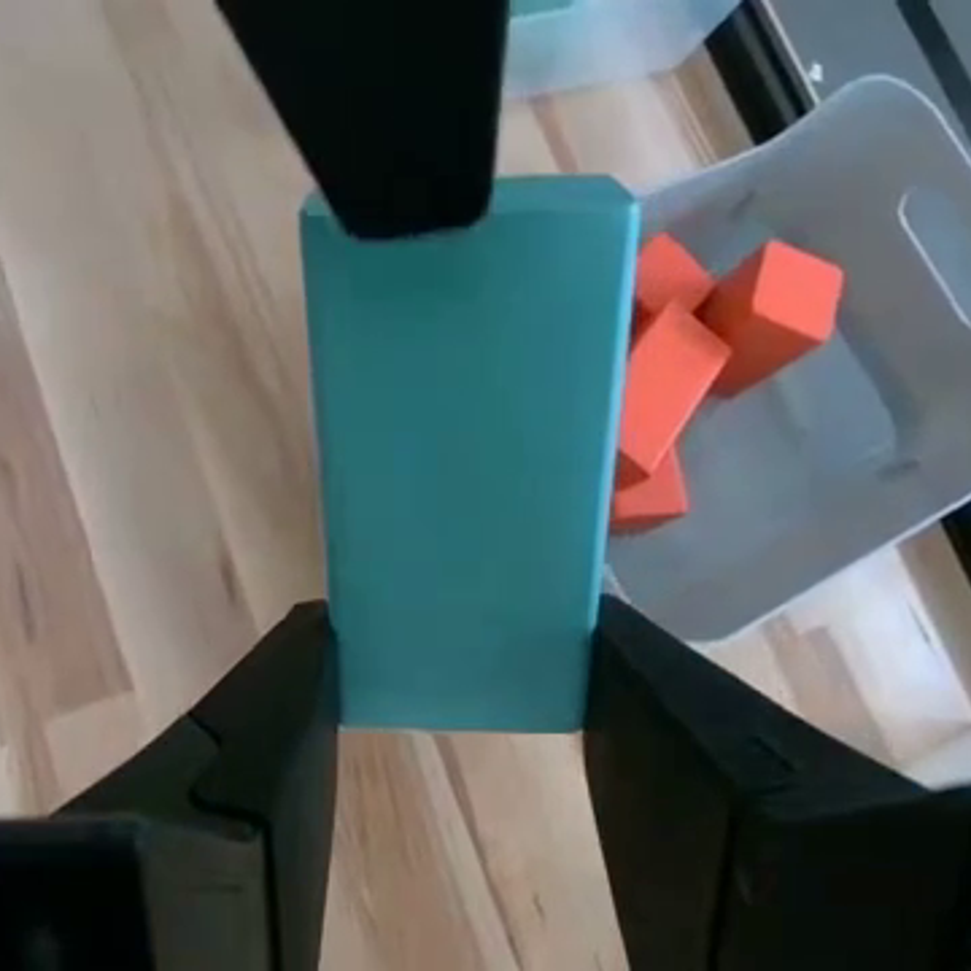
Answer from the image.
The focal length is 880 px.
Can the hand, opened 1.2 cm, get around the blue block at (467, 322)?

No.

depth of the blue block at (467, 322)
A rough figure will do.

Approximately 8 cm.

